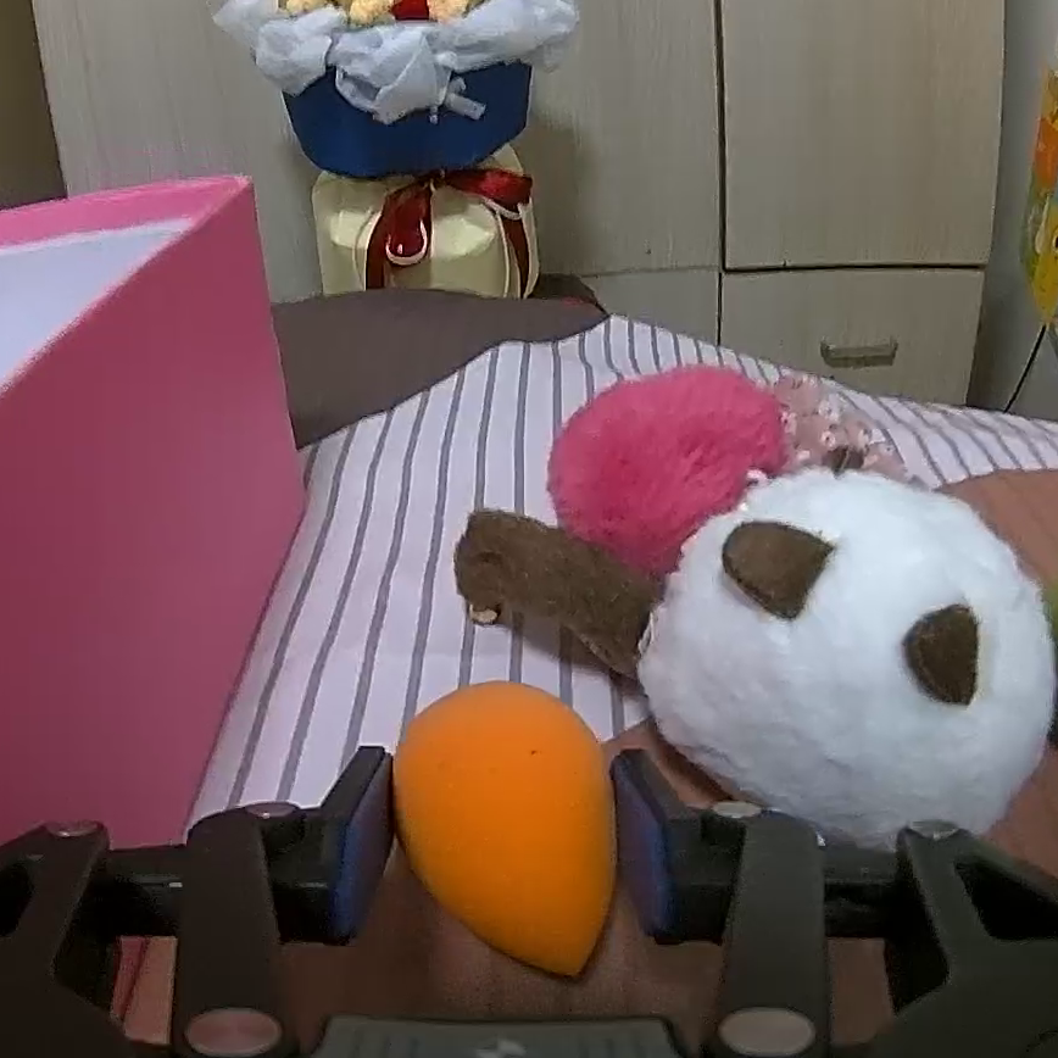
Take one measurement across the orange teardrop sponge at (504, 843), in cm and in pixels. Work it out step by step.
Actual size ≈ 4.5 cm
Edges: (504, 683), (504, 955)
Apparent size = 955 - 683 = 272 px
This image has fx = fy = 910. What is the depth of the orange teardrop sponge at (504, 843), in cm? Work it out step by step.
Distance = focal length * actual size / apparent size = 910 * 4.5 / 272 = 15.1 cm
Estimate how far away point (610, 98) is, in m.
0.839
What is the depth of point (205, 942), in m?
0.074
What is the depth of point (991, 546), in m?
0.160
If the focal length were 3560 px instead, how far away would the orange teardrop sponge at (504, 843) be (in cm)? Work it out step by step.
Distance = focal length * actual size / apparent size = 3560 * 4.5 / 272 = 58.9 cm
